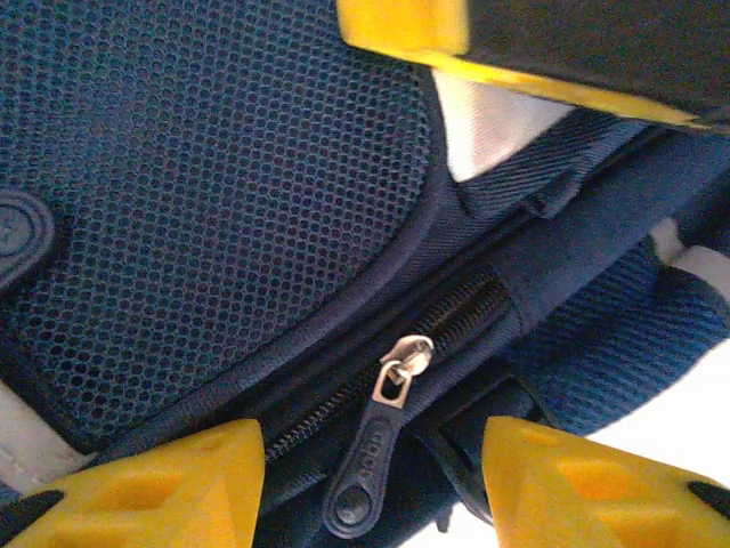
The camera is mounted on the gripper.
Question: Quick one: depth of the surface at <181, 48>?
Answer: The surface at <181, 48> sits about 8.1 cm away.

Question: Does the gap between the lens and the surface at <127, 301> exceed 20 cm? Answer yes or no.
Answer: no

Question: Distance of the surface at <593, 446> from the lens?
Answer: Somewhere near 7.5 cm.

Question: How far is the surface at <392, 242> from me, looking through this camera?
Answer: 9.5 cm from the camera.

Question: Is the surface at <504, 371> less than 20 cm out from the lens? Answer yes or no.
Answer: yes

